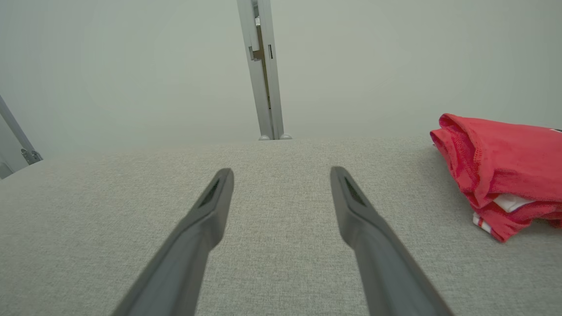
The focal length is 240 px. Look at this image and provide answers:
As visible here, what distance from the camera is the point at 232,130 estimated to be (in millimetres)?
782

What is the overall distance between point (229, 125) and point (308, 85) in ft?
0.904

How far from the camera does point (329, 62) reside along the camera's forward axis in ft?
2.099

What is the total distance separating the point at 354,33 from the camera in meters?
0.599

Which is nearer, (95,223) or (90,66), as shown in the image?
(95,223)

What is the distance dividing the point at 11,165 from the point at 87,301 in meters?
1.268

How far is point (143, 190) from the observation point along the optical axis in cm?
33.9

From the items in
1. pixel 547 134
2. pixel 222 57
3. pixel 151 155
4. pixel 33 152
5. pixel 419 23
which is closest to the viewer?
pixel 547 134

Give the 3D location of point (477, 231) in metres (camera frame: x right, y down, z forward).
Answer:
(0.183, 0.069, 0.229)

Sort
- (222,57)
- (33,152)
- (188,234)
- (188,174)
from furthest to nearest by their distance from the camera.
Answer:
1. (33,152)
2. (222,57)
3. (188,174)
4. (188,234)

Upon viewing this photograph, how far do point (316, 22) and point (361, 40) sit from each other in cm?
11.9

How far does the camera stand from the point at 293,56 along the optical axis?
2.109 ft

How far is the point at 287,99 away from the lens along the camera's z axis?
2.315 feet

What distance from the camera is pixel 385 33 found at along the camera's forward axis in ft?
1.939

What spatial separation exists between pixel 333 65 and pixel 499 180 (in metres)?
0.505

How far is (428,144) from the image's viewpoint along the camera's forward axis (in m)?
0.377

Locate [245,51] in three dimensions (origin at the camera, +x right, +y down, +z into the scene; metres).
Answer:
(-0.094, -0.287, 0.653)

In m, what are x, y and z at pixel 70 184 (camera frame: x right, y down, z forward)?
(-0.348, 0.043, 0.386)

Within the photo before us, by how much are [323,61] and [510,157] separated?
499mm

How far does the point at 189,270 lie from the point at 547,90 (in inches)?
35.84

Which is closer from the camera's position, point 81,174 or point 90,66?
point 81,174

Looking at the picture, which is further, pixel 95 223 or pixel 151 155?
pixel 151 155

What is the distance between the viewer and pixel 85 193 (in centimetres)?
35.2
